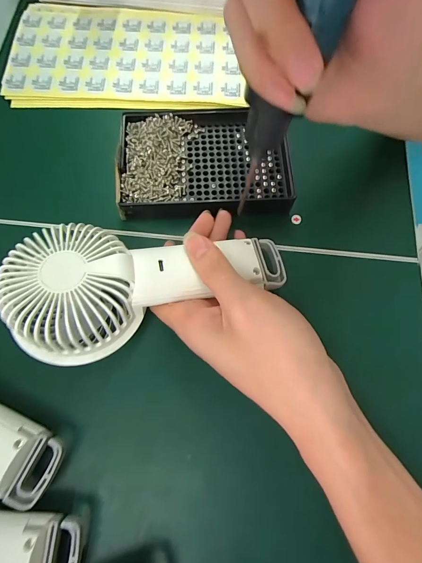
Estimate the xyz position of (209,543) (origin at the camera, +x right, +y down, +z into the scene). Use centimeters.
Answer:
(-0.1, 17.0, 19.7)

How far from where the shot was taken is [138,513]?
200 millimetres

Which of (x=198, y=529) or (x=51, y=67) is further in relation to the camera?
(x=51, y=67)

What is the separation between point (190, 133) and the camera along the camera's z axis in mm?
259

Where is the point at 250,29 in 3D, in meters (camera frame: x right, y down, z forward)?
(0.014, -0.092, 0.109)

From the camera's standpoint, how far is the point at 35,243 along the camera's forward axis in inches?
7.23

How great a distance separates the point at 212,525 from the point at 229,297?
0.16m

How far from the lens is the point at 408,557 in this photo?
14.3 cm

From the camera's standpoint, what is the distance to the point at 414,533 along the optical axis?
145 mm

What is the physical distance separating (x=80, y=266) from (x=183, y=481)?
6.60 inches

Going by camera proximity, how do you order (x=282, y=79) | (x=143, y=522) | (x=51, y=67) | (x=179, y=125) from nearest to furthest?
1. (x=282, y=79)
2. (x=143, y=522)
3. (x=179, y=125)
4. (x=51, y=67)

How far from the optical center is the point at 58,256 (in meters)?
0.18

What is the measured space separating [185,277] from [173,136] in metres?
0.14

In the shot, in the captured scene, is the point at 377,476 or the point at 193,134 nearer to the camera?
the point at 377,476

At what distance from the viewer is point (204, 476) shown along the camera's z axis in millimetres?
222

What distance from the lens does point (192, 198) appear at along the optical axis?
0.24 meters

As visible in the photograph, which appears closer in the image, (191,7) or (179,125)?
(179,125)

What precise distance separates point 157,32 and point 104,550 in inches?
17.23

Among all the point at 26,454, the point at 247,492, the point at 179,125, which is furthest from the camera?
the point at 179,125

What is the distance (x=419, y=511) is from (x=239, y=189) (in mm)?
227

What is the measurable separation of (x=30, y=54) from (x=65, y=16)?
61mm

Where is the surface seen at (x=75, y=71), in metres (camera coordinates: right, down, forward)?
(-0.131, -0.202, 0.285)

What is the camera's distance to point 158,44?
0.30 metres
